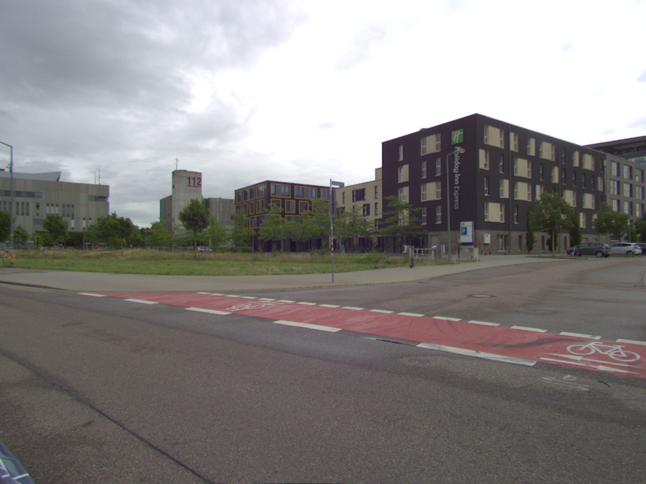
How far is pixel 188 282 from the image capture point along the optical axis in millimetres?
15664

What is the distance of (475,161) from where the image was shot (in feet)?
156

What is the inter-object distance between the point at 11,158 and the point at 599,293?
34.3 m

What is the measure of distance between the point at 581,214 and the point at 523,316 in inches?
2605

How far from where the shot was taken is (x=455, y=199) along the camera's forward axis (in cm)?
4963

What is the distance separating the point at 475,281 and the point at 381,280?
3.59 metres

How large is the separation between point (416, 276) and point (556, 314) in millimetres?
10731

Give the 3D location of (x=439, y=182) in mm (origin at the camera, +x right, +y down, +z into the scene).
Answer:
(14774, -7344, 51883)

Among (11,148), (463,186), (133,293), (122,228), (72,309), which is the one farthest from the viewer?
(463,186)

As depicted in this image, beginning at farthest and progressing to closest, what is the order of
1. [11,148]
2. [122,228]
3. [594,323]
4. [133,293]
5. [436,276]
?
[122,228], [11,148], [436,276], [133,293], [594,323]

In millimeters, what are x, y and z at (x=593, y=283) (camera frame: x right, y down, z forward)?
(9775, 1468, 14988)

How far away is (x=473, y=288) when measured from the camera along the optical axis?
1257 centimetres

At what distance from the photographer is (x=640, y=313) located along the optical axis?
8022 millimetres

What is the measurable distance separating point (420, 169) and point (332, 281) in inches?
1646

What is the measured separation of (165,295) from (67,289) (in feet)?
16.5

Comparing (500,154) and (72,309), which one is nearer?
(72,309)

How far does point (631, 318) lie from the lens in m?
7.48

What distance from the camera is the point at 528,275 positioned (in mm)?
17848

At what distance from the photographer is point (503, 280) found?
15.9 m

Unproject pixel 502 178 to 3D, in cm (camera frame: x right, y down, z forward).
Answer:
(2224, -761, 5074)

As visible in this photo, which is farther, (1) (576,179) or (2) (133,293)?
(1) (576,179)

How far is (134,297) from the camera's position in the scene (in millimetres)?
11902
